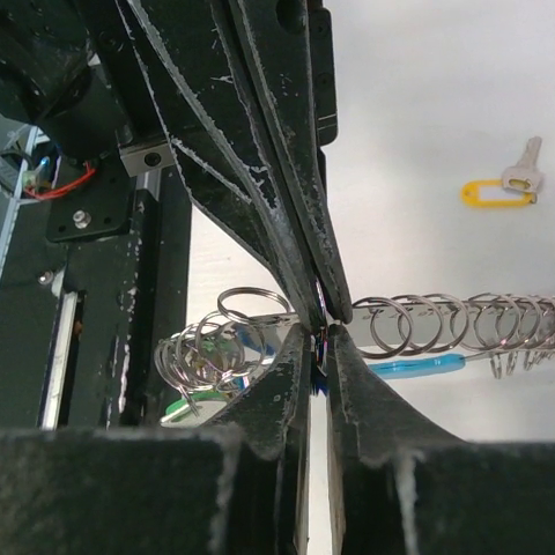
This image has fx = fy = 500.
Is the yellow key at pixel 503,187 positioned less than 50 cm from the arm's fingertips? Reply YES or NO.
YES
